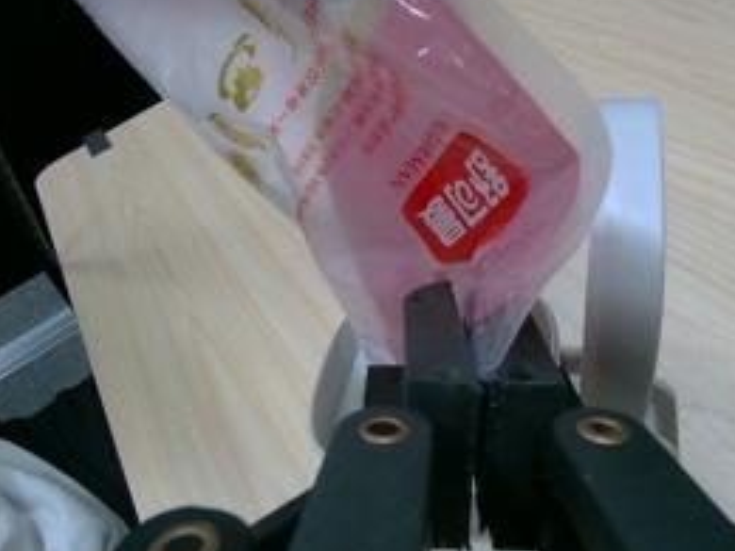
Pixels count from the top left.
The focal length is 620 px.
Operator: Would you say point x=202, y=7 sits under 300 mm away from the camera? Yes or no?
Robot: Yes
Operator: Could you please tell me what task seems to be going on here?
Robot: A gripper seems to be holding up a plastic food package over a wooden table.
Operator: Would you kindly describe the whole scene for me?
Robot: A black gripper with brass-coloured fittings reaches in from the bottom and holds a pink and white plastic package with a red logo. Behind it is a light wood tabletop with a whitish, rounded object standing on the right. The left side shows a dark area, a bit of grey surface and some pale fabric in the lower corner.
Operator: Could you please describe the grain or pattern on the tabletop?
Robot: The tabletop has a pale, streaky wood-grain pattern.
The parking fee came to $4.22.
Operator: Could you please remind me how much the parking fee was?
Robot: The parking fee was $4.22.
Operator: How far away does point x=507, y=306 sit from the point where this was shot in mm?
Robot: 93 mm
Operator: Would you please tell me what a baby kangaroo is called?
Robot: A baby kangaroo is called a joey.
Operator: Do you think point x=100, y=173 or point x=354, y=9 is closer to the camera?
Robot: Point x=354, y=9
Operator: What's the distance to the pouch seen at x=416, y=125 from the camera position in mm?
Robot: 111 mm
